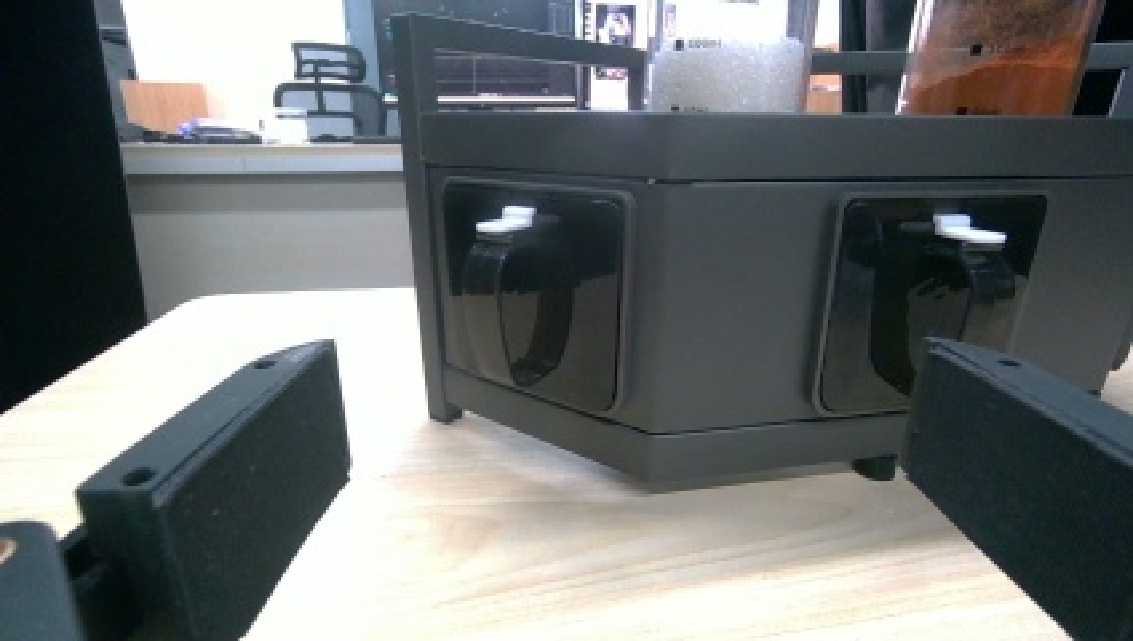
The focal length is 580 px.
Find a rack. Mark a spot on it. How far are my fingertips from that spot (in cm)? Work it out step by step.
Where the fingertips would meet: at (615, 359), depth ~ 11.4 cm
Rack: at (749, 281), depth ~ 15.0 cm
Ahead = object depth - fingertip depth = 15.0 - 11.4 = 3.6 cm
Right of the fingertips ~ 3.8 cm
Down from the fingertips ~ -1.8 cm
Total distance = sqrt(ahead**2 + right**2 + down**2) = sqrt(3.6**2 + 3.8**2 + (-1.8)**2) = 5.5 cm
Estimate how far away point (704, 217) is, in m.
0.14
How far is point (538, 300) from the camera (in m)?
0.16
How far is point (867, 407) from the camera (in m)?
0.17
